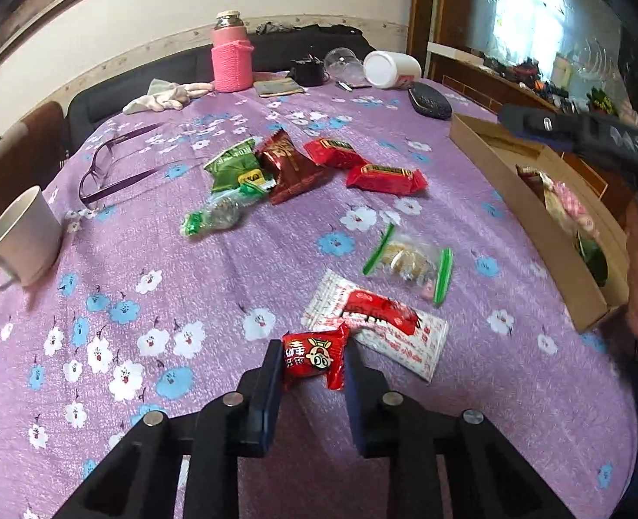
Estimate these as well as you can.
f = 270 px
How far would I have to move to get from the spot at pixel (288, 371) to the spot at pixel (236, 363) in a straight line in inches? approx. 1.2 inches
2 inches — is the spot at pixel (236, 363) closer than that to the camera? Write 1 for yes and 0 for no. 0
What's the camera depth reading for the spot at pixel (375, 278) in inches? approx. 6.2 inches
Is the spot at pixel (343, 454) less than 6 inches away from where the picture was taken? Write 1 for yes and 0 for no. 1
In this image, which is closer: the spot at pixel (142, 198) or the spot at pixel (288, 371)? the spot at pixel (288, 371)
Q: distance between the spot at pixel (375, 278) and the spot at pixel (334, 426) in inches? approx. 3.5 inches
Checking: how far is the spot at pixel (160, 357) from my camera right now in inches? approx. 4.7 inches
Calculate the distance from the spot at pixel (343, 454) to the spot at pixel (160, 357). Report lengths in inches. approx. 4.2 inches
